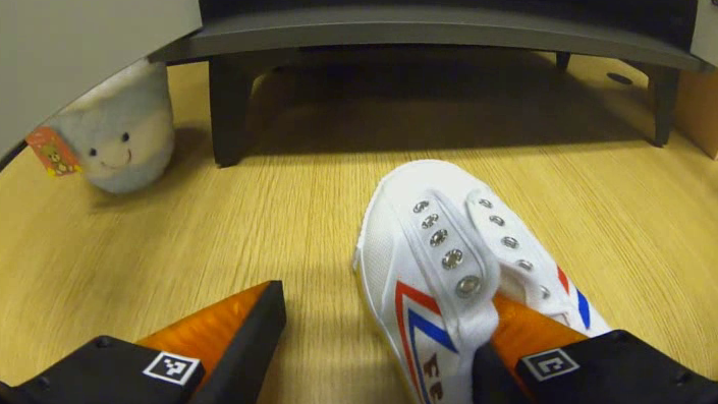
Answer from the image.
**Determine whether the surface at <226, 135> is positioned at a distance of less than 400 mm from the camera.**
Yes

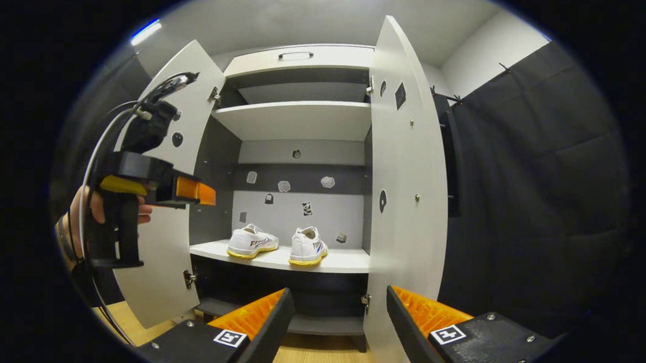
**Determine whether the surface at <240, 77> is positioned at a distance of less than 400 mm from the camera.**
No

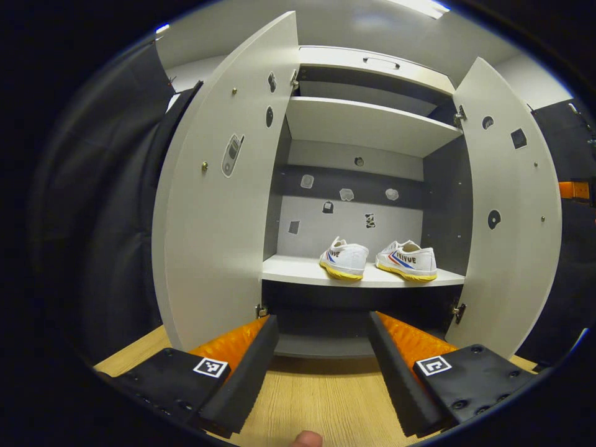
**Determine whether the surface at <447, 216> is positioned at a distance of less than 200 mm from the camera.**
No

